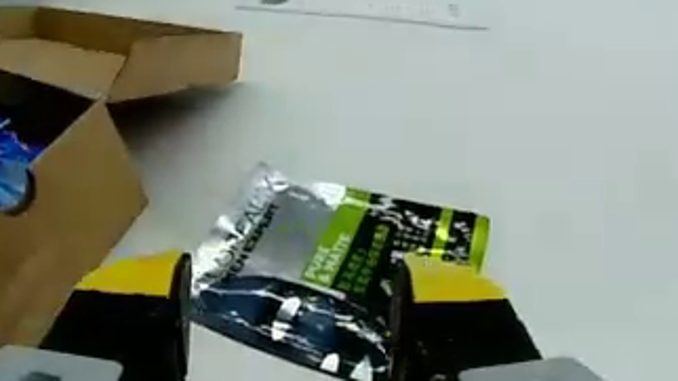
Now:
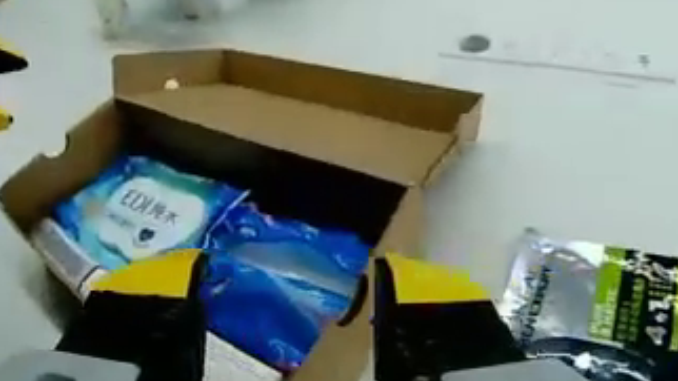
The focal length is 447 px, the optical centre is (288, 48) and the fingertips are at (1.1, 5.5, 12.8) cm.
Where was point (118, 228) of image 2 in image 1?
out of view
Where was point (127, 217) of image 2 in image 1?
out of view
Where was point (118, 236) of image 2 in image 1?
out of view
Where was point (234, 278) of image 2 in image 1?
out of view
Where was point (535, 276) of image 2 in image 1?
[259, 212]
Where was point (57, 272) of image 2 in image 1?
out of view
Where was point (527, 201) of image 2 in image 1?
[277, 138]
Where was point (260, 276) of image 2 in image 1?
out of view
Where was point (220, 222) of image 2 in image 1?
out of view
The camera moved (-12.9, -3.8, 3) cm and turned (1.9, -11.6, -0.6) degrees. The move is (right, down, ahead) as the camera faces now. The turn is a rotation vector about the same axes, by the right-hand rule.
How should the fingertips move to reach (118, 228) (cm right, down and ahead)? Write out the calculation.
In image 1: out of view, so can't triangulate
Depth by eye ~ 32.0 cm
Right of the camera ~ -13.6 cm
Down from the camera ~ 14.5 cm
From the fingertips = (right, down, depth) - fingertips = (-13.6, 14.5, 32.0) - (1.1, 5.5, 12.8) = (-14.7, 9.0, 19.2) cm
Between the fingers? no
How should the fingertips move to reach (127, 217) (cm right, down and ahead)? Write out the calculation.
In image 1: out of view, so can't triangulate
Depth by eye ~ 32.8 cm
Right of the camera ~ -13.1 cm
Down from the camera ~ 13.8 cm
From the fingertips = (right, down, depth) - fingertips = (-13.1, 13.8, 32.8) - (1.1, 5.5, 12.8) = (-14.2, 8.3, 20.0) cm
Between the fingers? no
